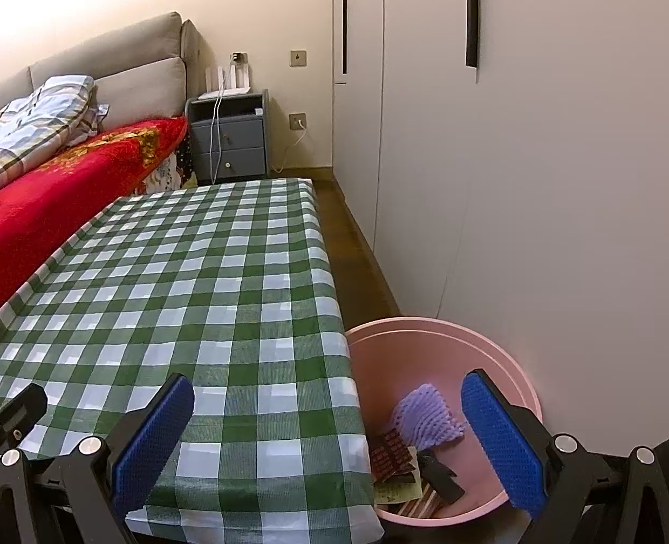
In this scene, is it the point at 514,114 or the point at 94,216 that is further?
the point at 94,216

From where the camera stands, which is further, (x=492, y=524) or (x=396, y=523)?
(x=492, y=524)

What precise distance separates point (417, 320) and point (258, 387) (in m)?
0.213

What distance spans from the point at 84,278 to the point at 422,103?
0.636m

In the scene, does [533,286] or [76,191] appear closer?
[533,286]

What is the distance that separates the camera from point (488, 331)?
397 millimetres

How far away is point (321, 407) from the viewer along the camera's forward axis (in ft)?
0.811

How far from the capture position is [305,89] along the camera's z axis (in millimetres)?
1509

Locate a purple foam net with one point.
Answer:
[427, 416]

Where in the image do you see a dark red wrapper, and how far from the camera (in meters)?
[392, 454], 0.391 meters

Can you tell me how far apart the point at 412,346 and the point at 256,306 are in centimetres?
19.7

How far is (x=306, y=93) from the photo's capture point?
4.988 ft

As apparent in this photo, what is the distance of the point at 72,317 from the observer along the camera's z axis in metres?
0.326

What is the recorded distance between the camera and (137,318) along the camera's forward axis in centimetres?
33.2

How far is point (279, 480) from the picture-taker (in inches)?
7.59

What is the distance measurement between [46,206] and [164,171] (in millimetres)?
620

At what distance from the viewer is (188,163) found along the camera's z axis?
1.220m

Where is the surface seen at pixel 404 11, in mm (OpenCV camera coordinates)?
(145, -531, 508)

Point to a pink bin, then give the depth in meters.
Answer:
(499, 353), 0.344 meters

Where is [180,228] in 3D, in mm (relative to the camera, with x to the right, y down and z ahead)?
(-270, -79, 535)
